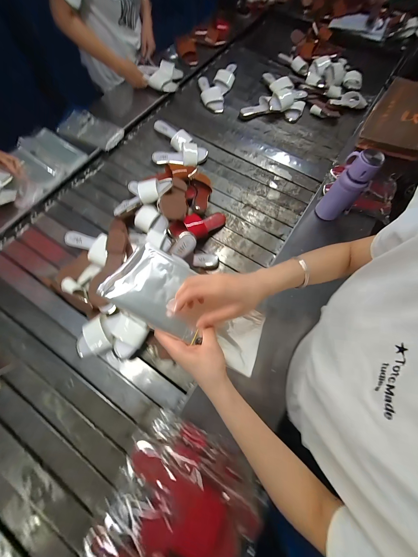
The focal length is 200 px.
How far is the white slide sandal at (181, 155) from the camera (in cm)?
85.5
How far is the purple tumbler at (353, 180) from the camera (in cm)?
63.1
